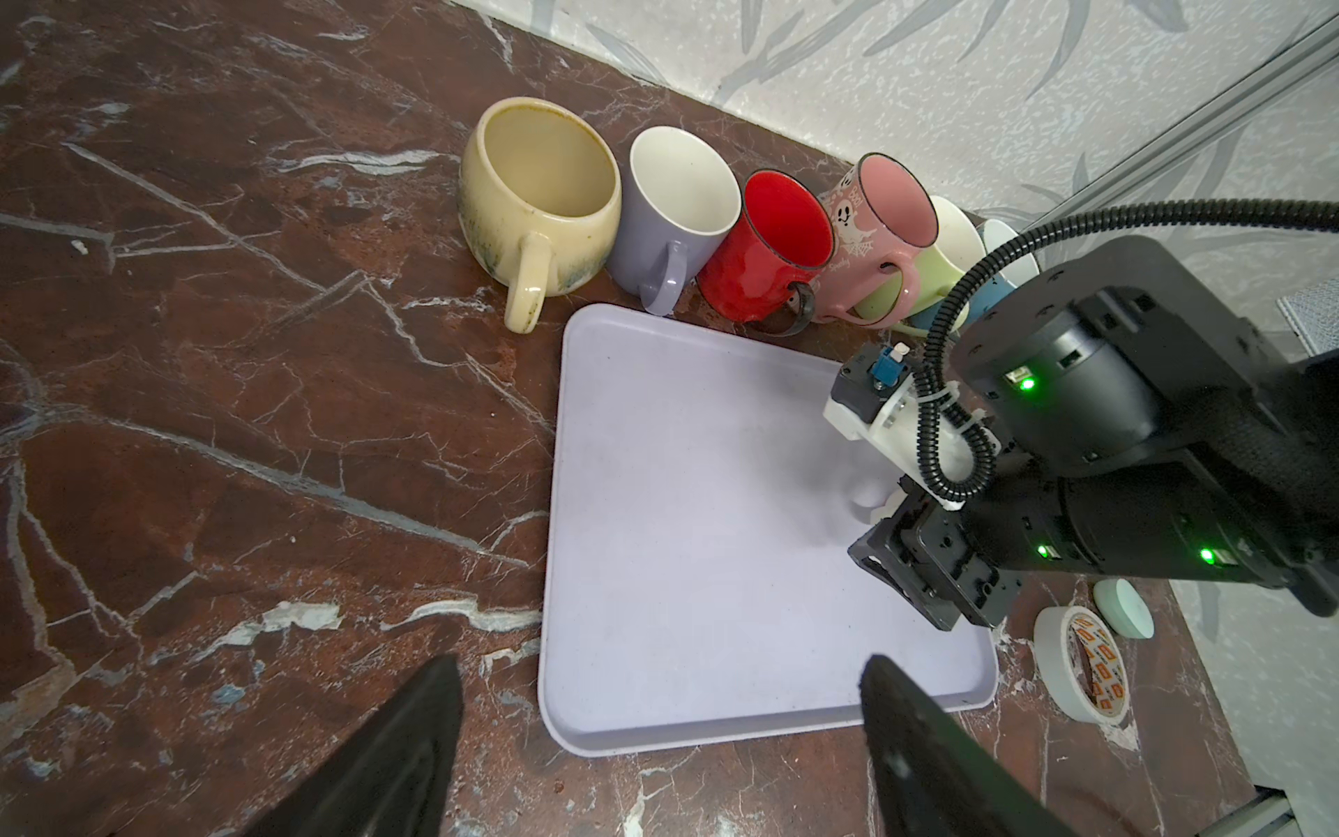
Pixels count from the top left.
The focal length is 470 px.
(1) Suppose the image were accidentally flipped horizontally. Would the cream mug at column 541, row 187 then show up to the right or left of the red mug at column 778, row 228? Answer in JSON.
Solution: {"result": "right"}
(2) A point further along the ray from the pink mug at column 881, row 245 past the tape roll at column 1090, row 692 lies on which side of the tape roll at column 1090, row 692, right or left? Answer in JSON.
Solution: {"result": "right"}
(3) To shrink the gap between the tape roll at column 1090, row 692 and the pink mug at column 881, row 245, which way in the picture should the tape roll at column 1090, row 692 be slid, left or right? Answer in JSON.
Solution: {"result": "left"}
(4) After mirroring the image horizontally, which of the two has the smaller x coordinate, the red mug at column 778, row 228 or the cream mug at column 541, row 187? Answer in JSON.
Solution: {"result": "the red mug"}
